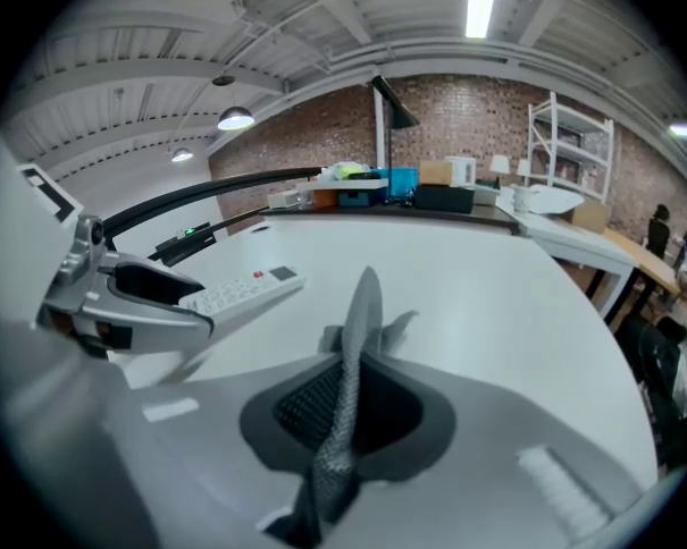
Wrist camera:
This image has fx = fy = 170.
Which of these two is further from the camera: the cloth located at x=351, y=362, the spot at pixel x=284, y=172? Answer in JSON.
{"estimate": "spot at pixel x=284, y=172"}
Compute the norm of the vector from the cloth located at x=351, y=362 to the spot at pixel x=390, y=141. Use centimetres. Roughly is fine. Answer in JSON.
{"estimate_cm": 72}
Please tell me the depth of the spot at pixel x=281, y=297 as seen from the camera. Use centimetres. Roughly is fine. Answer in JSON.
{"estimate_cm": 20}
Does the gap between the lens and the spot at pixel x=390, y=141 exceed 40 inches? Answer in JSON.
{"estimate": false}
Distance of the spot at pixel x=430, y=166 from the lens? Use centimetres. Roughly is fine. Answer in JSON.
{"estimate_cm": 48}
